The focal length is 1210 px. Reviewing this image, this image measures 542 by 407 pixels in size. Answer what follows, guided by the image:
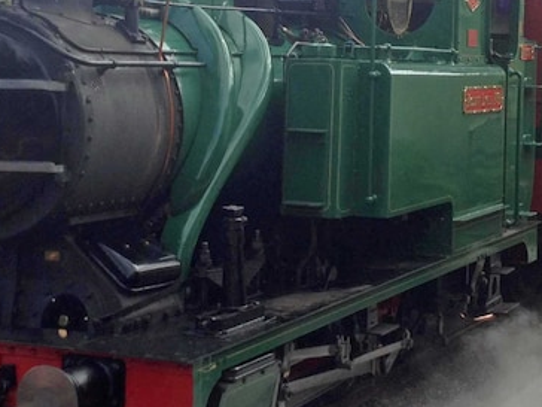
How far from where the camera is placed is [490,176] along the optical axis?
7.13 metres

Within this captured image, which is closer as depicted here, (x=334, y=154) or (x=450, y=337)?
(x=334, y=154)

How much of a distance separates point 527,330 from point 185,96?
471 cm

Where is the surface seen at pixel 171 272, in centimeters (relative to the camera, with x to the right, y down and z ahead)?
(-41, 28, 502)

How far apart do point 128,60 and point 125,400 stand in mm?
1324

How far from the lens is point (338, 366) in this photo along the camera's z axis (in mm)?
5889

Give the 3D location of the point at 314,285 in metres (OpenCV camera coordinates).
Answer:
(0.21, 0.40, 5.92)

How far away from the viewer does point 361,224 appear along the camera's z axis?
21.2 ft

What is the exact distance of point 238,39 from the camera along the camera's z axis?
18.2ft

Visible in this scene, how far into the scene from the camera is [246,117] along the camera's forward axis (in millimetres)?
5249

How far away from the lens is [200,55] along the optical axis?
17.6 ft

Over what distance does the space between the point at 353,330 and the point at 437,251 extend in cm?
84

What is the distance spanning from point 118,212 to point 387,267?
1855 millimetres

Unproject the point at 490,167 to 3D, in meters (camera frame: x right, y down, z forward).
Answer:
(1.29, -0.21, 7.10)

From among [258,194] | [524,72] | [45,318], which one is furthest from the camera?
[524,72]

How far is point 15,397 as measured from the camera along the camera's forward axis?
454 centimetres

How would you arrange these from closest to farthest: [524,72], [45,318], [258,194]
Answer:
1. [45,318]
2. [258,194]
3. [524,72]

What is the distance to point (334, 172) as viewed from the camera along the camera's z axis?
213 inches

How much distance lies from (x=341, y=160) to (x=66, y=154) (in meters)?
1.43

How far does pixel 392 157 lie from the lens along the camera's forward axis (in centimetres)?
559

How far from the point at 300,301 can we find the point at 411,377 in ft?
7.86

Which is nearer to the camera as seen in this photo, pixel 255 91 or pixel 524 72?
pixel 255 91

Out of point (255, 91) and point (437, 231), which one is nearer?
point (255, 91)
